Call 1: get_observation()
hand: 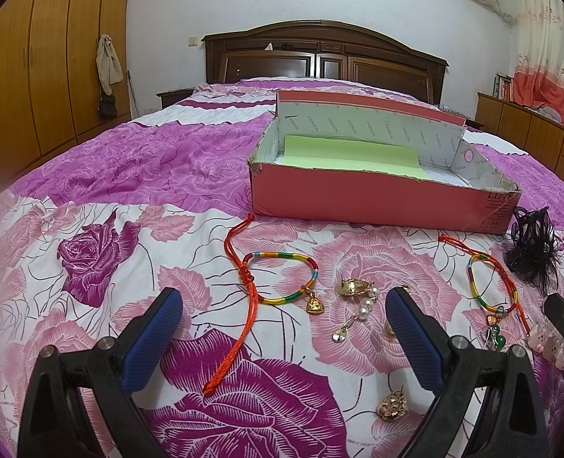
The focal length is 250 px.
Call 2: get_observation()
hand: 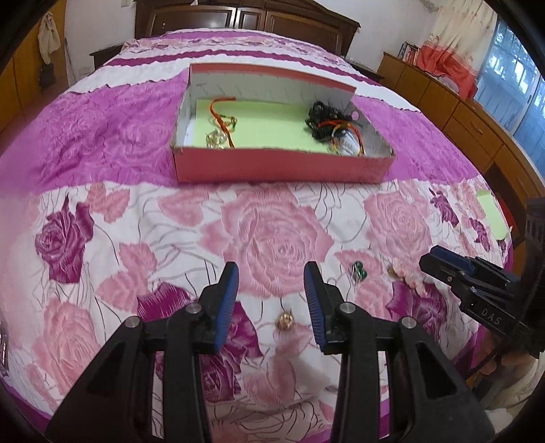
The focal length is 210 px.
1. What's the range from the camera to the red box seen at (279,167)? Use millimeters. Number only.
205
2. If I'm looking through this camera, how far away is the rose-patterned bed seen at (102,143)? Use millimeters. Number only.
211
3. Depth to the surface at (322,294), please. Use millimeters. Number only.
89
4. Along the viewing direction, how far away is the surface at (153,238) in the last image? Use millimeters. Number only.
155
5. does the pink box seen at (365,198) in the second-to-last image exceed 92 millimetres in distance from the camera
yes
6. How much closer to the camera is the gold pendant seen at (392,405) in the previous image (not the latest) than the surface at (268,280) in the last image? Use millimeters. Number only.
79
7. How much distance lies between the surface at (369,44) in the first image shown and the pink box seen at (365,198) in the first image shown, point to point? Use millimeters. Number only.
1996
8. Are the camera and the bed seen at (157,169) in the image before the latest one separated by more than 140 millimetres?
yes
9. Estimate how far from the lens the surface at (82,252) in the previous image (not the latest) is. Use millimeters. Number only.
150
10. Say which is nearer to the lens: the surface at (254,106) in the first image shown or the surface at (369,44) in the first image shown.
surface at (254,106) in the first image shown
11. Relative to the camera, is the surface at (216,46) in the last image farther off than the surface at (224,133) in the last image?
yes
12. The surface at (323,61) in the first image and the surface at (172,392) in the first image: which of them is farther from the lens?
surface at (323,61) in the first image
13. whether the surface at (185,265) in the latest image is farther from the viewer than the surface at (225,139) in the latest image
no
